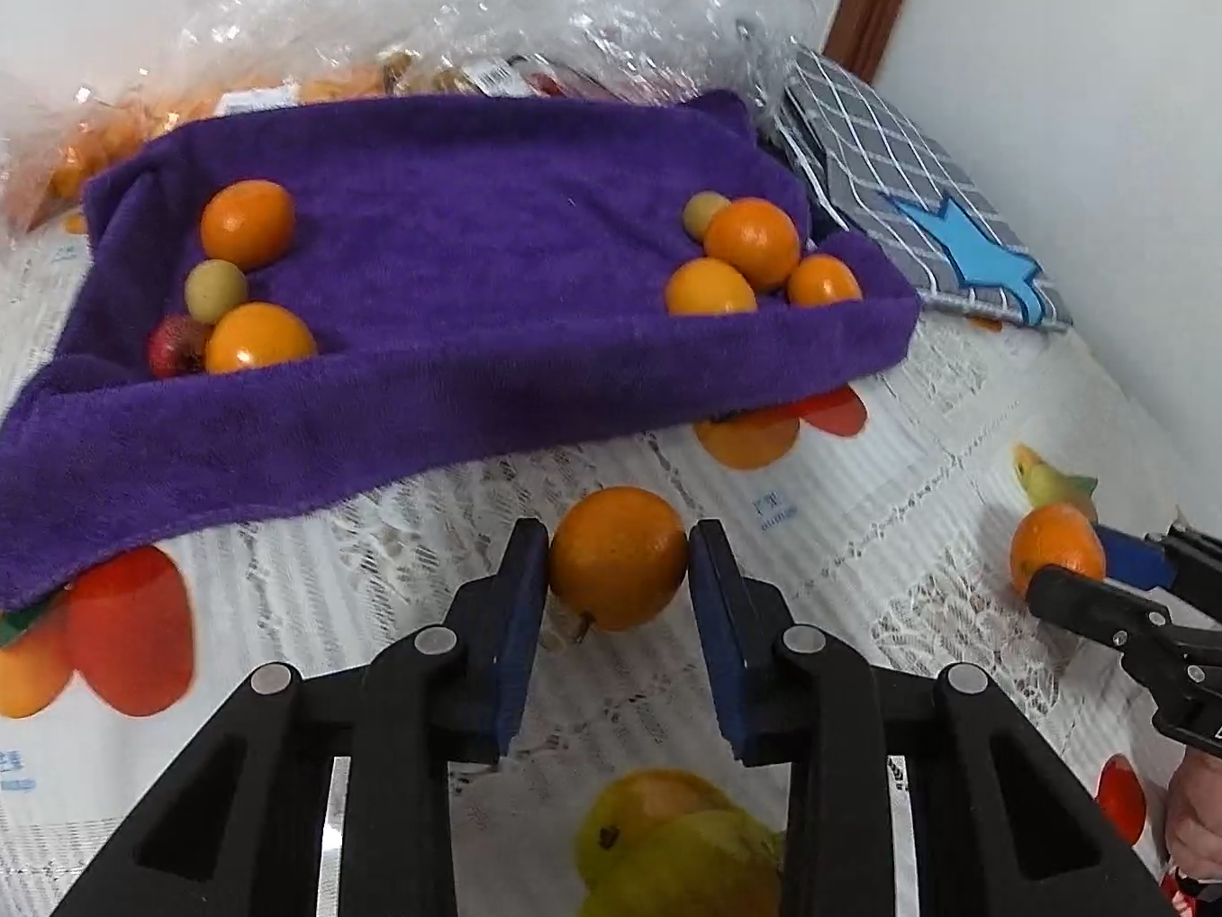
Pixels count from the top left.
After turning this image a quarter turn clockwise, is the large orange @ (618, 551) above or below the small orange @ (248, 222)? Below
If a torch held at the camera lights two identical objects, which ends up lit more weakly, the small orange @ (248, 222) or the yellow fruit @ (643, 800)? The small orange
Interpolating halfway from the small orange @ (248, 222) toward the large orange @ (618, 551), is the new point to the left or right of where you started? Right
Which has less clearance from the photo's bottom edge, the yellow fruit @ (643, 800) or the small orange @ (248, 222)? The yellow fruit
